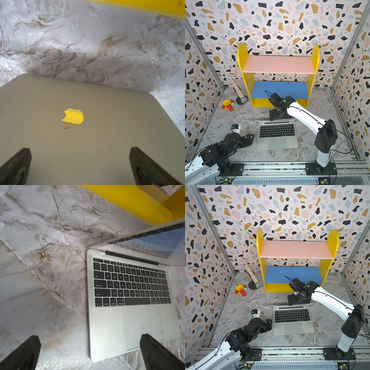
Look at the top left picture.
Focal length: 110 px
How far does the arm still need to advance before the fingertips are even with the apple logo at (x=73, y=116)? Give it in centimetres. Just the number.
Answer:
5.5
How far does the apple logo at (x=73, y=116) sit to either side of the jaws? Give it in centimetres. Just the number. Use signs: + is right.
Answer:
-1.1
